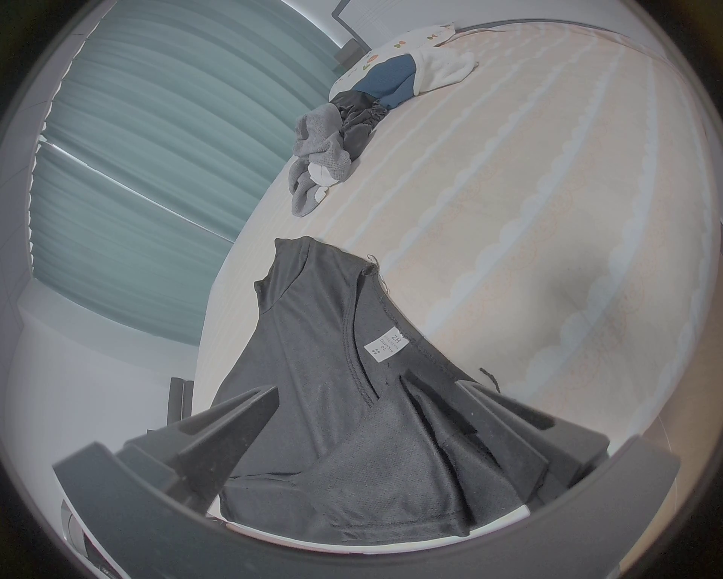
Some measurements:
how far away is point column 278, row 233 from the camera in this shot
(Unit: cm) A rough figure will do. Spell it out. Answer: forty-eight centimetres
between point column 235, row 198 and point column 488, row 185 which is further from camera Answer: point column 235, row 198
Depth check: which is nearer the camera, point column 296, row 408 or point column 506, row 296? Answer: point column 506, row 296
